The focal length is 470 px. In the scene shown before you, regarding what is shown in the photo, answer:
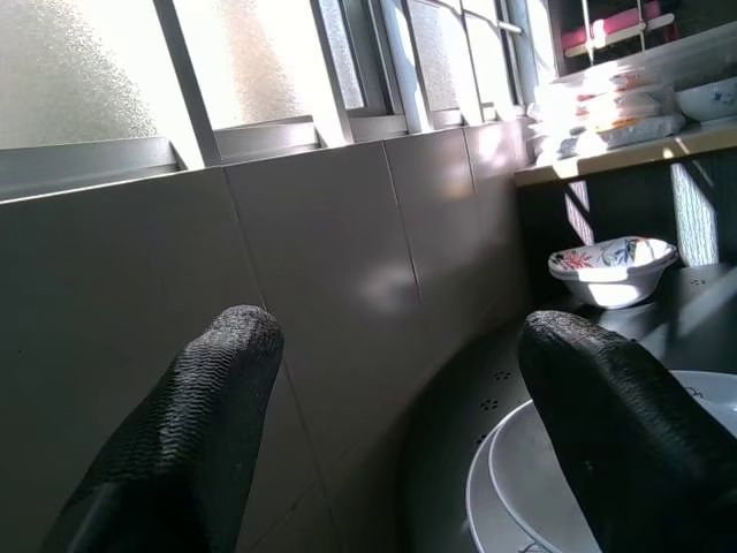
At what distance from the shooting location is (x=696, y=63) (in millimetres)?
788

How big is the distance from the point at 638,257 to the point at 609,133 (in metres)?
0.248

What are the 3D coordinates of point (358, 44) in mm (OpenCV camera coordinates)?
(-18, -313, 634)

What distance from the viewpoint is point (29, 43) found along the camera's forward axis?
1.046 ft

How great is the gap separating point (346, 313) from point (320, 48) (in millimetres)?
276

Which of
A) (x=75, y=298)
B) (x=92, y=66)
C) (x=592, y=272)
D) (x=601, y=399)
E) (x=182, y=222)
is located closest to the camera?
(x=601, y=399)

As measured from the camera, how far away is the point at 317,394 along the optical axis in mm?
363

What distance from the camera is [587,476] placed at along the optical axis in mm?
76

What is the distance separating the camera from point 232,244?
1.009 ft

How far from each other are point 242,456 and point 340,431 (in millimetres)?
320

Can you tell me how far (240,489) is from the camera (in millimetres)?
75

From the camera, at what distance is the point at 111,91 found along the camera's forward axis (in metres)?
0.350

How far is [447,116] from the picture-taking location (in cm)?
78.2

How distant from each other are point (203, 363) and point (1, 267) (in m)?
0.195

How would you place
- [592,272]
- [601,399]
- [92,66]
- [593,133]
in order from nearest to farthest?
[601,399]
[92,66]
[592,272]
[593,133]

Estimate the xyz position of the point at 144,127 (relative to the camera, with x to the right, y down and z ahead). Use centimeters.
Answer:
(-17.7, -11.5, 36.3)

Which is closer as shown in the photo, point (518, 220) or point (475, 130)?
point (475, 130)

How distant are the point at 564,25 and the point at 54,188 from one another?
3.783ft

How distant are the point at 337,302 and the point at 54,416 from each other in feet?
0.704

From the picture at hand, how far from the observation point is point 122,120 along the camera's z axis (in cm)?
35.2

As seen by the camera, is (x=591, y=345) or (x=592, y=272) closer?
(x=591, y=345)

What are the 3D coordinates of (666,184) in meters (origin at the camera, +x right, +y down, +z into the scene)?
(0.414, -0.127, 0.655)

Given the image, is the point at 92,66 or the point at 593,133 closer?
the point at 92,66
